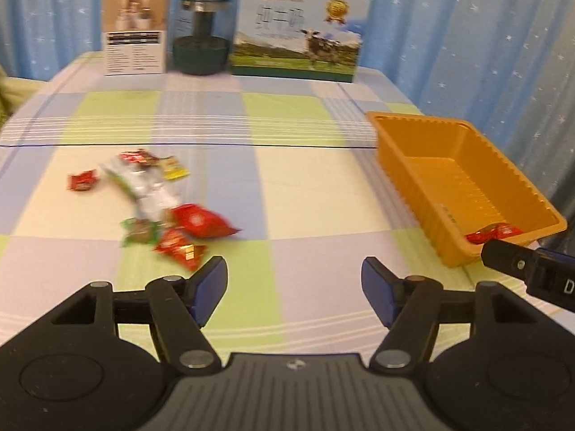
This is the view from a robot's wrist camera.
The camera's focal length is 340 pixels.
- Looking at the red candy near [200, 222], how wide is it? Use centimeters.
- 2.8 cm.
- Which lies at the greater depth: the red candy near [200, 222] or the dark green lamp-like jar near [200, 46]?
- The dark green lamp-like jar.
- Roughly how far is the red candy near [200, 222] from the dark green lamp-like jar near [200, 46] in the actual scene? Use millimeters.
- 440 mm.
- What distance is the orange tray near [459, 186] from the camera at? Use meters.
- 0.478 m.
